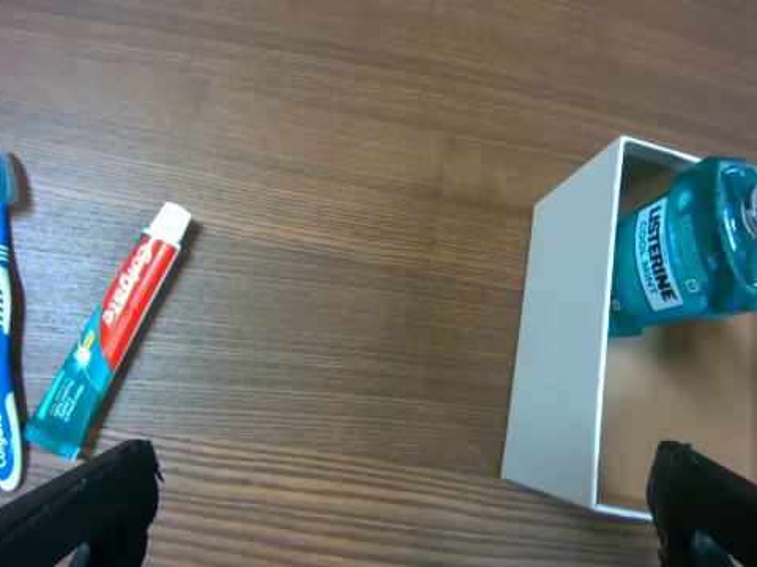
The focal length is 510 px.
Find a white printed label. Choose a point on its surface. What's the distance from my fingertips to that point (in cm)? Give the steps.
Where the fingertips would meet: pixel (400, 465), depth: about 9.5 cm
White printed label: pixel (652, 252), depth: about 25.4 cm
Forward = object depth - fingertip depth = 25.4 - 9.5 = 15.9 cm
Right of the fingertips: about 12.4 cm
Down from the fingertips: about -5.0 cm
Distance = sqrt(forward^2 + right^2 + down^2) = sqrt(15.9^2 + 12.4^2 + (-5.0)^2) = 20.8 cm
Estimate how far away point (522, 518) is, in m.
0.310
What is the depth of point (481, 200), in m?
0.355
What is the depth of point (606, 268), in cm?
24.6
